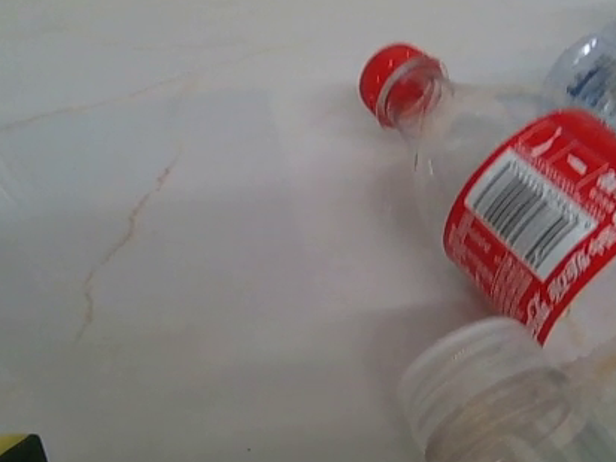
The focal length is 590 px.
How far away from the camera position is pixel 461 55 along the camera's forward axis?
0.937 ft

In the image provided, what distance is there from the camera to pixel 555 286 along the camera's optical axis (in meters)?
0.144

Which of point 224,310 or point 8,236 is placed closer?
point 224,310

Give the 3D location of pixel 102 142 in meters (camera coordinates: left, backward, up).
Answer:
(0.097, -0.280, 0.042)

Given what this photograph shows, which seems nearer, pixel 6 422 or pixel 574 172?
pixel 574 172

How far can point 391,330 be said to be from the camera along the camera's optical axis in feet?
0.635

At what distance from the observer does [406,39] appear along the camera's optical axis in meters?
0.300

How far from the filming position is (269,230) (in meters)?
0.229

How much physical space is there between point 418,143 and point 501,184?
0.047 m

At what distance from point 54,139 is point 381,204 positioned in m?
0.164

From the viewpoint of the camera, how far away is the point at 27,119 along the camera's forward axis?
0.985ft

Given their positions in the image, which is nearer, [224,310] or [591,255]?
[591,255]

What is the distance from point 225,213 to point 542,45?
0.175 metres

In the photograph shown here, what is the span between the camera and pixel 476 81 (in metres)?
0.271

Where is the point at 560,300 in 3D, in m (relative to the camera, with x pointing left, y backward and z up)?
(-0.063, -0.143, -0.017)

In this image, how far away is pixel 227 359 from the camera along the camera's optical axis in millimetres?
195

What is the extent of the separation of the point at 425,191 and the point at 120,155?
0.497ft

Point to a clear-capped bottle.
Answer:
(507, 432)
